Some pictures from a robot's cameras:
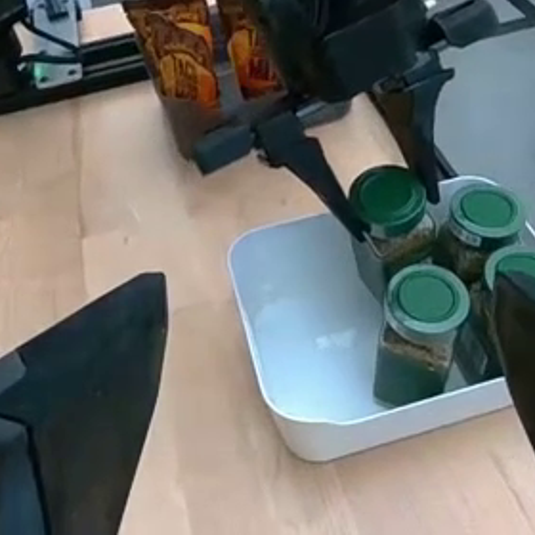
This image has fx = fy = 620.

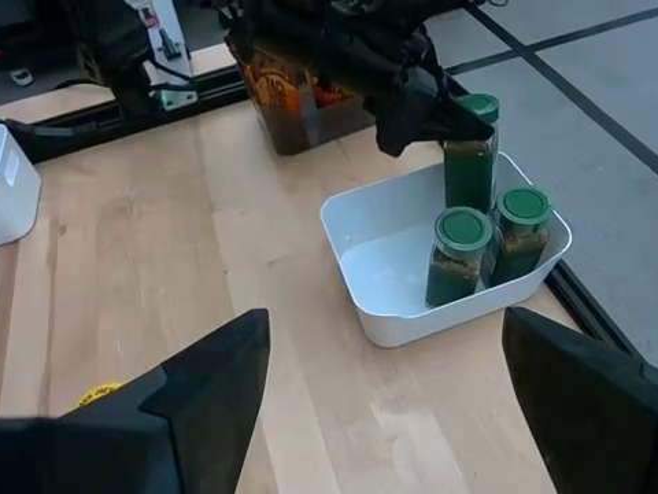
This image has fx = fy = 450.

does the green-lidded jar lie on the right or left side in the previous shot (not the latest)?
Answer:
right
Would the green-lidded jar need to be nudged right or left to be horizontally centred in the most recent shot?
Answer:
left
